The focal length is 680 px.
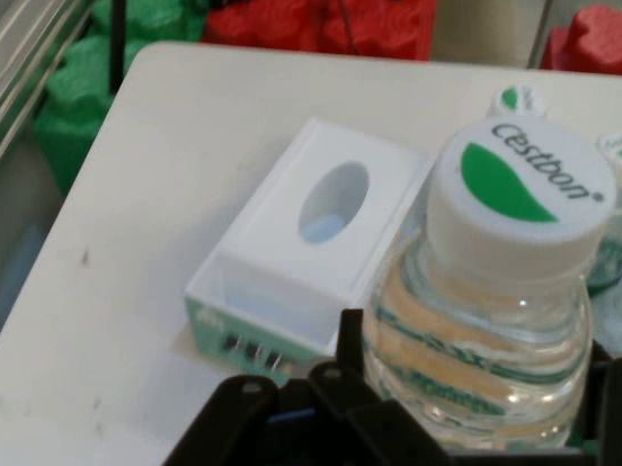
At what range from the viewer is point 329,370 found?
0.449 ft

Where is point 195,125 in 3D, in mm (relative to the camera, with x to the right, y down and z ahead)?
(-113, -105, 668)

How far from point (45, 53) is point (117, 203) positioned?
31.6 cm

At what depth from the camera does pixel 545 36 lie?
1.320 meters

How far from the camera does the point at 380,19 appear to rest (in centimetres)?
86.6

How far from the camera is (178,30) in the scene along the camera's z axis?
899 millimetres

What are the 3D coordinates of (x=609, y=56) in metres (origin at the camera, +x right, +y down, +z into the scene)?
(0.351, -0.208, 0.799)

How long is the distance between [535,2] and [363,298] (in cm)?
155.0

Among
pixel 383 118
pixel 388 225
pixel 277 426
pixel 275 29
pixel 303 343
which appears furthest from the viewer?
pixel 275 29

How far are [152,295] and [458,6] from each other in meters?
1.450

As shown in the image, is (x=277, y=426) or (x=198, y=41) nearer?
(x=277, y=426)

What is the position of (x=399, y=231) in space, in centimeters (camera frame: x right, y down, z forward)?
(6.3, -0.1, 48.0)

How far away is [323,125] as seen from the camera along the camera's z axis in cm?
54.7

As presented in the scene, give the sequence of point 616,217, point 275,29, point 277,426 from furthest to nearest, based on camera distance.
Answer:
1. point 275,29
2. point 616,217
3. point 277,426

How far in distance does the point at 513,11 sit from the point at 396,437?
1796mm

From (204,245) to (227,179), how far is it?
77 mm

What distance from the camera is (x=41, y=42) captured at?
80.9 cm

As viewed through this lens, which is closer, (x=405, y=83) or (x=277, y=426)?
(x=277, y=426)

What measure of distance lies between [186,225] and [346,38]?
377mm

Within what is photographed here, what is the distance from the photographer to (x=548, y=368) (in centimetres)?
13.9

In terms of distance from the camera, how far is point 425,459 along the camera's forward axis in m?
0.099

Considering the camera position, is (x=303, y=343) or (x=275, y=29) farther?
(x=275, y=29)

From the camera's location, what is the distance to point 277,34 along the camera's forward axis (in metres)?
0.857
